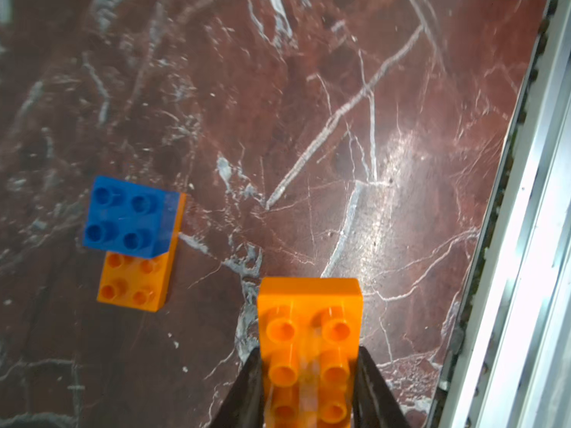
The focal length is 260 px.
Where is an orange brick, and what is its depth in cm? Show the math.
Pixel: (311, 312)
Edge pixels: (262, 359), (355, 359)
Span in the image = 355 - 262 = 93 px
Real span ~ 2.8 cm
Depth = focal length * real span / span in the image = 260 * 2.8 / 93 = 7.8 cm
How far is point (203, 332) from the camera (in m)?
0.155
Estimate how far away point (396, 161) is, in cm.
16.4
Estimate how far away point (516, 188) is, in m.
0.173
